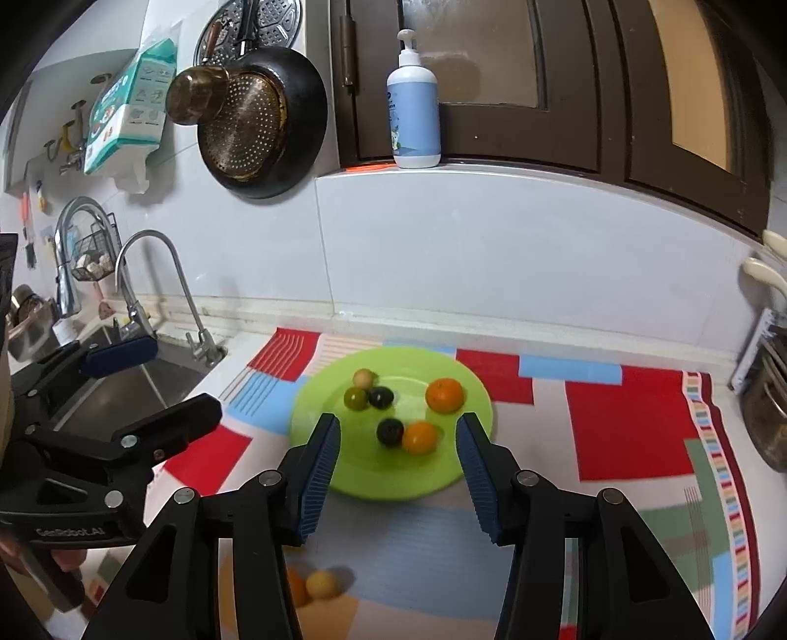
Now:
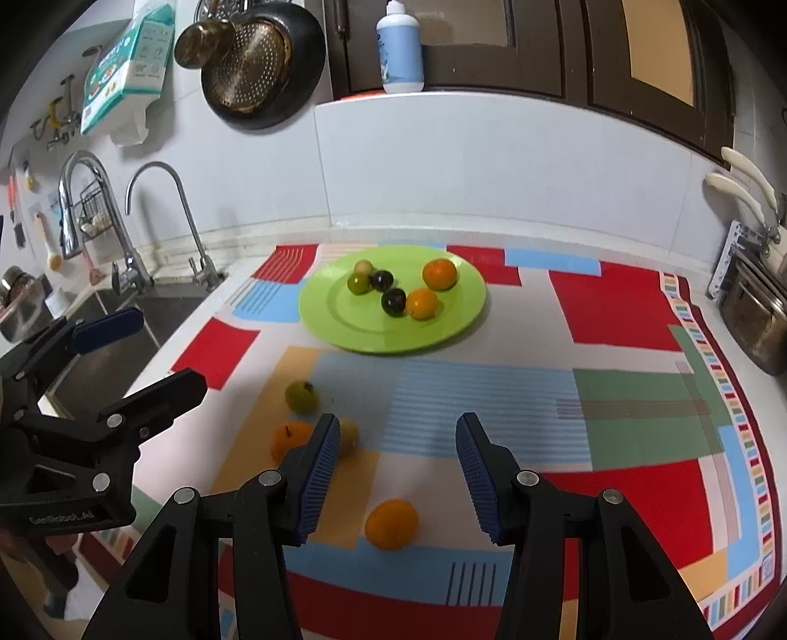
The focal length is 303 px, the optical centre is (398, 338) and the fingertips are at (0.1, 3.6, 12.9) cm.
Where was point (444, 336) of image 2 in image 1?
[440, 486]
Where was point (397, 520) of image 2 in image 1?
out of view
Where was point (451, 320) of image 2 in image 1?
[449, 460]
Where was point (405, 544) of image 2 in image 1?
out of view
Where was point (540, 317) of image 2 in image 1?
[549, 441]
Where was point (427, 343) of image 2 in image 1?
[421, 493]
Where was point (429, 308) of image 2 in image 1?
[428, 444]
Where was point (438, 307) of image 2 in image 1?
[439, 437]
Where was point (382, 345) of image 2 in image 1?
[374, 486]
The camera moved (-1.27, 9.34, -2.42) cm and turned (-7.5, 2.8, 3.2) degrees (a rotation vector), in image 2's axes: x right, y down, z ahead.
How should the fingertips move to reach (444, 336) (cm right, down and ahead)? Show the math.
Same point in image 1: (440, 486)
Lens distortion: too large to triangulate
Estimated depth ≈ 28.2 cm
Right of the camera = (x - centre x) × depth / focal length = (444 - 398) × 28.2 / 303 = 4.3 cm
Down from the camera = (y - centre y) × depth / focal length = (336 - 338) × 28.2 / 303 = -0.2 cm
Offset = (right, down, depth) - fingertips = (4.3, -0.2, 28.2) - (0.1, 3.6, 12.9) = (4.2, -3.8, 15.3) cm
Would closing now pinch that exact spot? no
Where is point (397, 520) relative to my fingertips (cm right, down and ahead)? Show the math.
Same point in image 1: out of view, so can't triangulate
Estimated depth ≈ 15.2 cm
Right of the camera ≈ -0.1 cm
Down from the camera ≈ 10.5 cm
Offset = (right, down, depth) - fingertips = (-0.1, 10.5, 15.2) - (0.1, 3.6, 12.9) = (-0.2, 6.9, 2.3) cm
Would closing now pinch that exact spot? no
